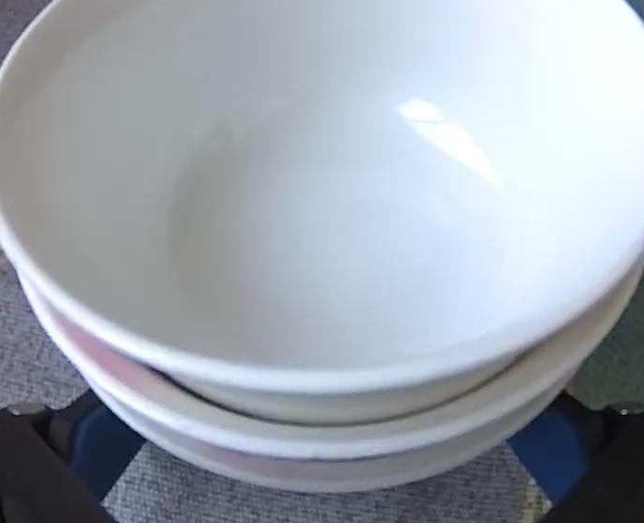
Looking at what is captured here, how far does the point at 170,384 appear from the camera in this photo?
0.270 feet

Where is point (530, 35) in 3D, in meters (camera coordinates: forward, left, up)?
(0.121, -0.039, 0.041)

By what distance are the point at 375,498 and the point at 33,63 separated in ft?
0.38

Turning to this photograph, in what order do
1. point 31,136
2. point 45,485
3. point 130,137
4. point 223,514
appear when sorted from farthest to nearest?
1. point 223,514
2. point 130,137
3. point 31,136
4. point 45,485

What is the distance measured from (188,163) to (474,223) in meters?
0.06

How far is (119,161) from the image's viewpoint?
0.12 meters

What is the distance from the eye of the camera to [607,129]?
10.6 centimetres

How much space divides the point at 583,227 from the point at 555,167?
1.7cm

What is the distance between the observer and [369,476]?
0.09 meters

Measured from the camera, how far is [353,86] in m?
0.14

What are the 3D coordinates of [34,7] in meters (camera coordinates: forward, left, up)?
(0.245, 0.113, 0.097)

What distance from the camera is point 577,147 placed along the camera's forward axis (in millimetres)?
115

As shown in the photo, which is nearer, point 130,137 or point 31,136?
point 31,136

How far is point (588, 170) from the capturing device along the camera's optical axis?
111 millimetres

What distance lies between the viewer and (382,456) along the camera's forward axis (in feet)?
0.27

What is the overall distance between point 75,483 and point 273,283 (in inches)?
2.32

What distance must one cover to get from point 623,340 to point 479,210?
7.3cm

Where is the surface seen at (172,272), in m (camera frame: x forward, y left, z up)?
(0.125, 0.027, -0.002)

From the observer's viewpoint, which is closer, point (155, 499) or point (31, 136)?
point (31, 136)

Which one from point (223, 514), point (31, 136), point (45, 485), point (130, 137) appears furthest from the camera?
point (223, 514)

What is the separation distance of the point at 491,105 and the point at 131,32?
2.80 inches

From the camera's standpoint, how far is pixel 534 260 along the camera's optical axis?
0.388 feet

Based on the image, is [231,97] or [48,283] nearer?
[48,283]
